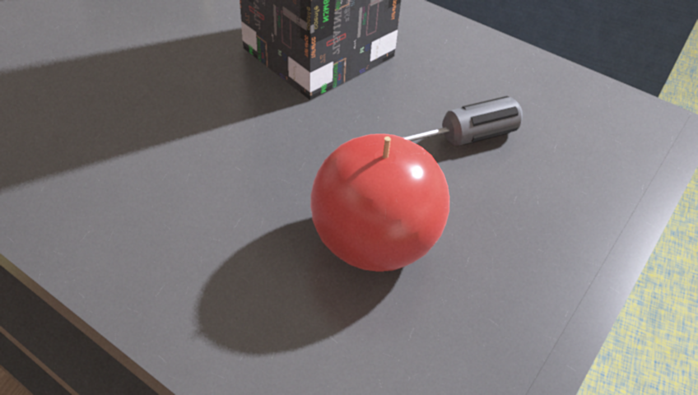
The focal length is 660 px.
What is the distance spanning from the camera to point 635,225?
0.336 meters

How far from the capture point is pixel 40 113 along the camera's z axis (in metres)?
0.372

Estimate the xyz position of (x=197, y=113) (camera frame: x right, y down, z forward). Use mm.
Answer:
(-86, -48, 378)

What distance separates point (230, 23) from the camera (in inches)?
17.35

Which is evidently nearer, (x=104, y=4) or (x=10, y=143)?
(x=10, y=143)

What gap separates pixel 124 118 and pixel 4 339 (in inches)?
13.07

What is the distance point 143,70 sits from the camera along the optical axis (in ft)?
1.320

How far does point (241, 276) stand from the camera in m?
0.304

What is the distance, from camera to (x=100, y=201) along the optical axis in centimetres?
33.0

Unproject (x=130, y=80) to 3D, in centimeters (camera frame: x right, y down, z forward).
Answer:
(-13.0, -7.0, 39.5)

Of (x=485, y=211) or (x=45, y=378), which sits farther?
(x=45, y=378)

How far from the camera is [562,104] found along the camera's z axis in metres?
0.401

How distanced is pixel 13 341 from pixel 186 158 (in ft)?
0.667

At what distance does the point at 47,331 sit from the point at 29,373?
164 millimetres

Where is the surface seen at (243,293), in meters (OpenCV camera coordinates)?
(-0.048, 0.043, 0.298)

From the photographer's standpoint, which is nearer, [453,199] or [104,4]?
[453,199]

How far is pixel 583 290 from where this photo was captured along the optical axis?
1.012ft

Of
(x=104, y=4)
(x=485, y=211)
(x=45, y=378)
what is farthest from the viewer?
(x=45, y=378)

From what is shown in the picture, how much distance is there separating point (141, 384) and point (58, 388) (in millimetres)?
191

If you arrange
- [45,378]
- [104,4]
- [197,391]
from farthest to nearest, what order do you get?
1. [45,378]
2. [104,4]
3. [197,391]

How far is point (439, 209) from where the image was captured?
11.08 inches

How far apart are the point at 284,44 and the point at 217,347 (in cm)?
18.4

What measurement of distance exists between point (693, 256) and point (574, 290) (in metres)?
1.711
